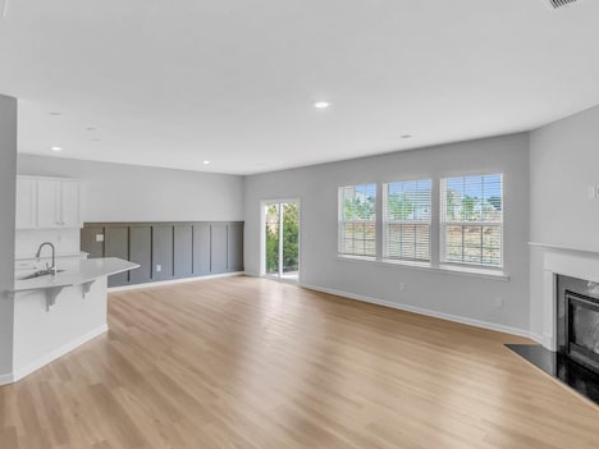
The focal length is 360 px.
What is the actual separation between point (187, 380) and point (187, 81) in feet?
8.71

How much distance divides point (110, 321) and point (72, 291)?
130cm

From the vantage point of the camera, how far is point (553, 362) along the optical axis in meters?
3.81

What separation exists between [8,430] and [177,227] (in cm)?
626

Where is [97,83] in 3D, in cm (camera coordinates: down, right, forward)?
(-118, -171, 307)

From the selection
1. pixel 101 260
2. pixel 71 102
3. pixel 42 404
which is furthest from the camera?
pixel 101 260

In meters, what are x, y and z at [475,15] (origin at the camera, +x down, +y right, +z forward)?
(-1.15, 0.97, 2.12)

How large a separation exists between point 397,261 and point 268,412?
13.7ft

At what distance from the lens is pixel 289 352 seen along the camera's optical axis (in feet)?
13.1

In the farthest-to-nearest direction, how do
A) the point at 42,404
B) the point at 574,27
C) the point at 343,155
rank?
the point at 343,155
the point at 42,404
the point at 574,27

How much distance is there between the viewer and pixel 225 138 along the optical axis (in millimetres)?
5210

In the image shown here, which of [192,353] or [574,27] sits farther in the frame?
[192,353]

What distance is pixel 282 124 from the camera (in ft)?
14.5

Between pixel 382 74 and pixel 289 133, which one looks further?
pixel 289 133

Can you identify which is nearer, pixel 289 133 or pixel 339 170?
pixel 289 133

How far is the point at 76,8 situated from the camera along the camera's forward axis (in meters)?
1.98

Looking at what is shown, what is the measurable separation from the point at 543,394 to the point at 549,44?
2749mm

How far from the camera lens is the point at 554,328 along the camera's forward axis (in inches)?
164

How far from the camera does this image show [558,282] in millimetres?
4206

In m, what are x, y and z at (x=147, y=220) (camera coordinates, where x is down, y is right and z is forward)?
(-0.07, -3.43, 7.97)

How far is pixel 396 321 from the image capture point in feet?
17.5

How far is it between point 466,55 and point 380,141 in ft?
9.02

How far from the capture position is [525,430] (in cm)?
250
